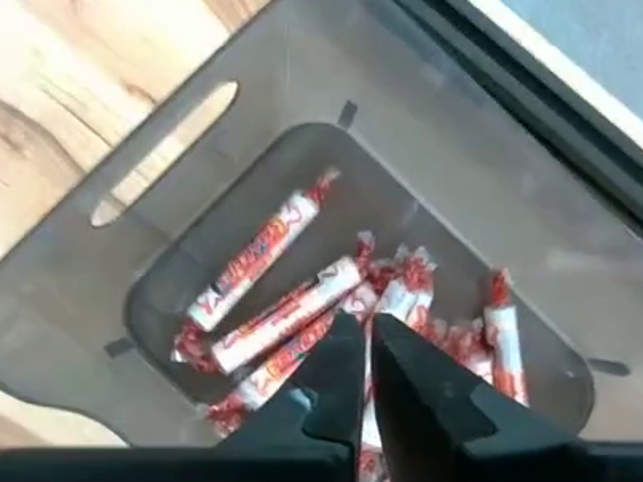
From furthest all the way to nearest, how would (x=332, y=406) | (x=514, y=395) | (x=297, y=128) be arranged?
(x=297, y=128) → (x=514, y=395) → (x=332, y=406)

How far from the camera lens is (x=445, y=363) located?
0.08 meters

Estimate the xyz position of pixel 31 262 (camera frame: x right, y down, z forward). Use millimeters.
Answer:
(-113, 8, 203)

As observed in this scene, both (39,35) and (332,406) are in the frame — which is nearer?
(332,406)

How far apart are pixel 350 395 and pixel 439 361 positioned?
0.75 inches

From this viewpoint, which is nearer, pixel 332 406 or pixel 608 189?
pixel 332 406

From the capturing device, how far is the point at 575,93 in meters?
0.20

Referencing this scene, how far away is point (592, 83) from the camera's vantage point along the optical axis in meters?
0.21

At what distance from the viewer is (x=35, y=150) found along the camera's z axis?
207 millimetres

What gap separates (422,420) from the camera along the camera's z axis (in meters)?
0.07

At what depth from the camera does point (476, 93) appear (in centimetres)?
22.2

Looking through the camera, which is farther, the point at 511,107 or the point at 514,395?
the point at 511,107

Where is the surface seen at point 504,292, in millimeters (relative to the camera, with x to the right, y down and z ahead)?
(72, 20, 202)

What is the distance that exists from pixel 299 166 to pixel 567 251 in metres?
0.12

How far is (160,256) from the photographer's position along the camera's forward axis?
207mm

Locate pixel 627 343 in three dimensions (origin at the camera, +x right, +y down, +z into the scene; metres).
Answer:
(0.130, 0.044, 0.216)

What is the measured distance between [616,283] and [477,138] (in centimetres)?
8.6

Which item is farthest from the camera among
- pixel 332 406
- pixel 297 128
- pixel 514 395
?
pixel 297 128

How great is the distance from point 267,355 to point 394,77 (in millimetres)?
126

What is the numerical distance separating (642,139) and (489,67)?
0.07 m

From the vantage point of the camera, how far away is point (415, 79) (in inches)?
8.76

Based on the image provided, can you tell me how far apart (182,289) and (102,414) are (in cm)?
5.6

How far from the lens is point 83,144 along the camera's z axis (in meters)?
0.21
